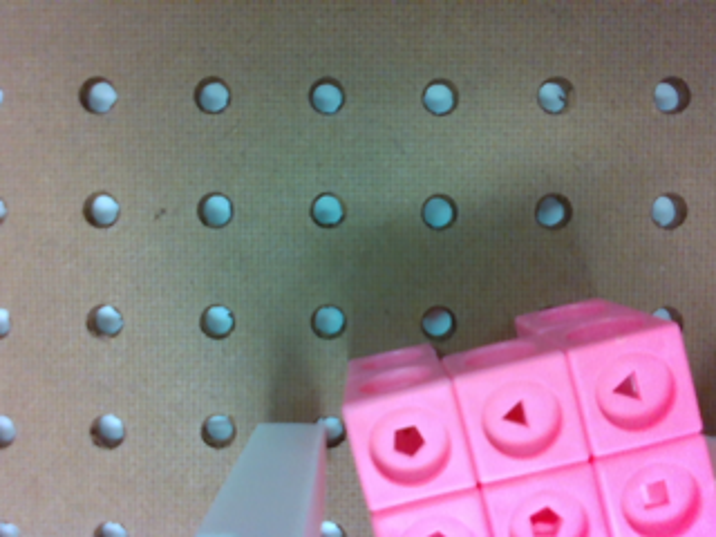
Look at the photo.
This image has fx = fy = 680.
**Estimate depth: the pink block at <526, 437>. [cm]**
11.8 centimeters

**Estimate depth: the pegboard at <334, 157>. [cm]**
15.3 centimeters

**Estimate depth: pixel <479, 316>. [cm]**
15.5 centimeters

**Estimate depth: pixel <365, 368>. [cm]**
14.5 centimeters

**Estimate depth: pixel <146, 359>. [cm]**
15.7 centimeters

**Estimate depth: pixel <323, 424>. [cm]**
15.8 centimeters

